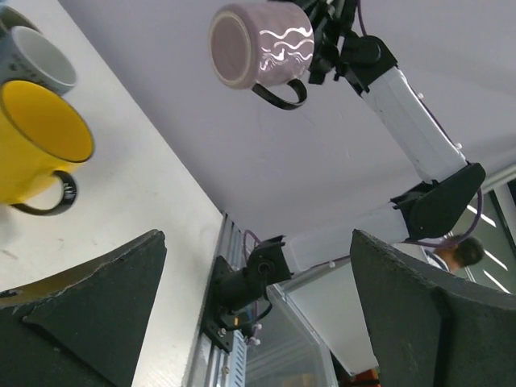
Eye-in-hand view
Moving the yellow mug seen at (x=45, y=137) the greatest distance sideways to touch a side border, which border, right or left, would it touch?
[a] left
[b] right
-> [b] right
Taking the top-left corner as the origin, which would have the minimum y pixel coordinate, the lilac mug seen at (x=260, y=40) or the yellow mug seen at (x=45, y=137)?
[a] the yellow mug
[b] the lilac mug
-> [b] the lilac mug
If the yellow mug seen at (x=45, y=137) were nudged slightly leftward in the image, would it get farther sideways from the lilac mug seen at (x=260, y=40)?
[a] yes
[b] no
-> [a] yes
